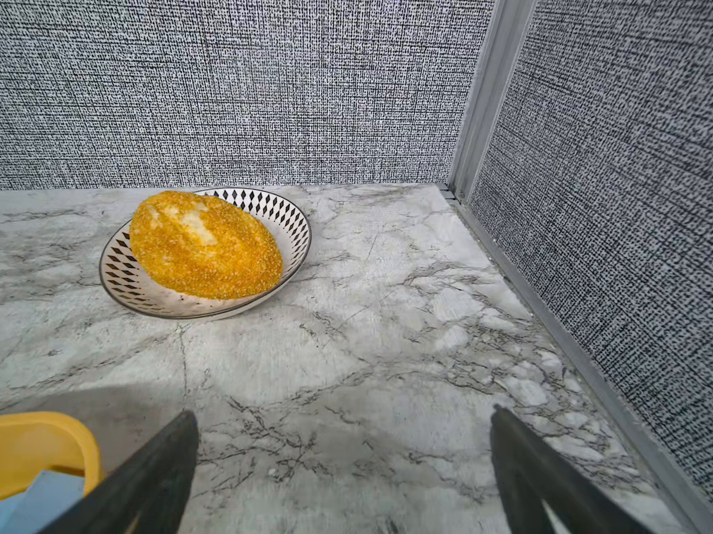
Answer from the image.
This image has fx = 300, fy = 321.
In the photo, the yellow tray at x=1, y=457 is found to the left of the gripper.
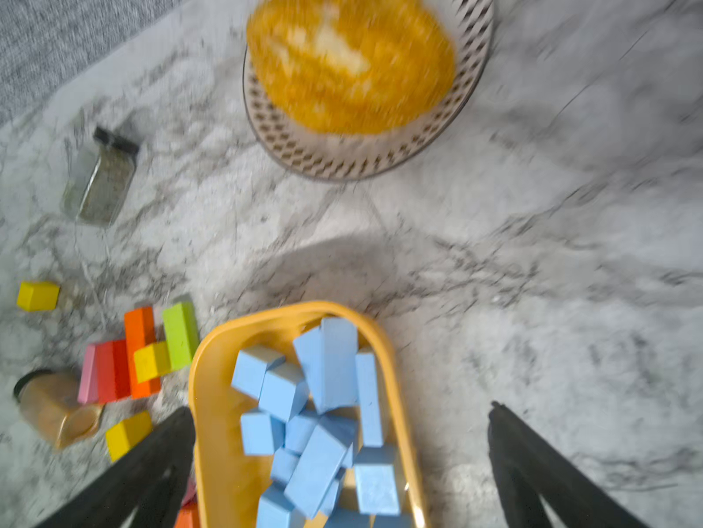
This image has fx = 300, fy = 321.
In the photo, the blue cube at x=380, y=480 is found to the right of the gripper.
